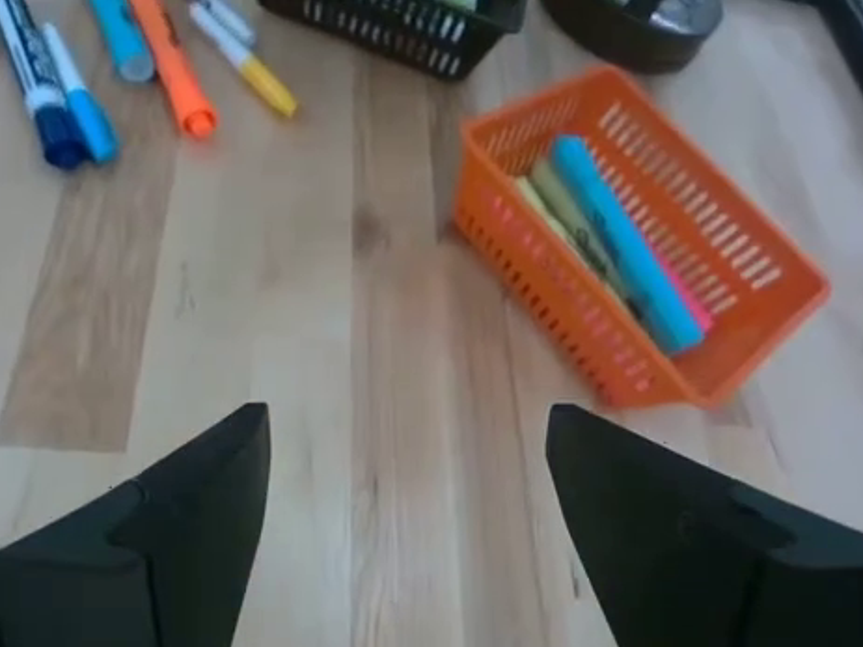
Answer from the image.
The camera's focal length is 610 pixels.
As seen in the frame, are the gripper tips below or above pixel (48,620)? Above
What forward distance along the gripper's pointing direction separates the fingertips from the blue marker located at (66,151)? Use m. 0.180m
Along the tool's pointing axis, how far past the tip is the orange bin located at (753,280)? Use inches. 7.3in
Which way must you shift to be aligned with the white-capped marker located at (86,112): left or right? Left
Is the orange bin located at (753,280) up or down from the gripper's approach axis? Down
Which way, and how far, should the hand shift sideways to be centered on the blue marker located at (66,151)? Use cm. Left 13.9cm
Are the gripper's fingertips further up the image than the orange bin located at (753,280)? No
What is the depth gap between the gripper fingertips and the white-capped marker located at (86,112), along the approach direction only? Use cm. 19.3cm
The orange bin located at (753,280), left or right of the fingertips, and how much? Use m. Right 0.184m
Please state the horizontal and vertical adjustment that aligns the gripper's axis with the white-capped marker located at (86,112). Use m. Left 0.133m / up 0.048m
